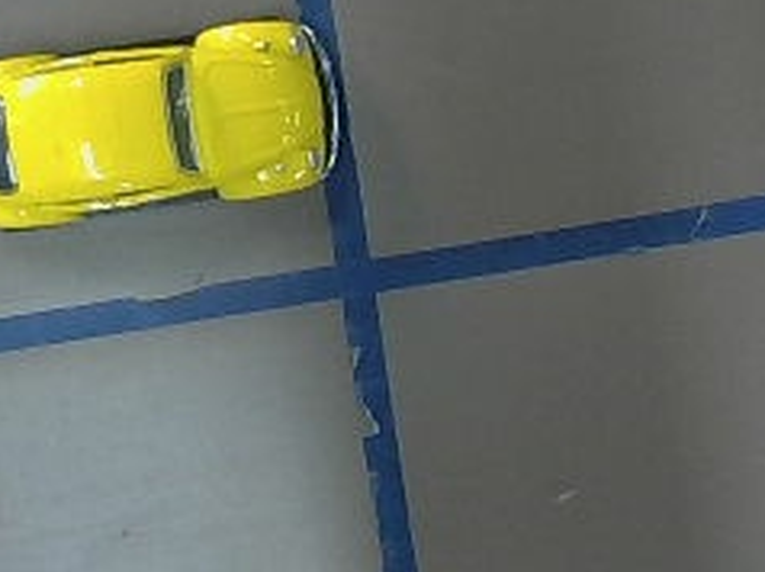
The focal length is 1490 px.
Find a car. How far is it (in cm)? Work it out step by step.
Location: (133, 126)
Edges: (122, 49), (146, 204)
Size in the image = √((146 - 122)² + (204 - 49)²) = 157 px
Physical size ≈ 4.1 cm
Distance from the camera = focal length × physical size / size in the image = 1490 × 4.1 / 157 = 38.9 cm
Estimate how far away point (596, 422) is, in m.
0.440
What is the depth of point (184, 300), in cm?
43.5
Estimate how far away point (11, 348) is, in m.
0.437
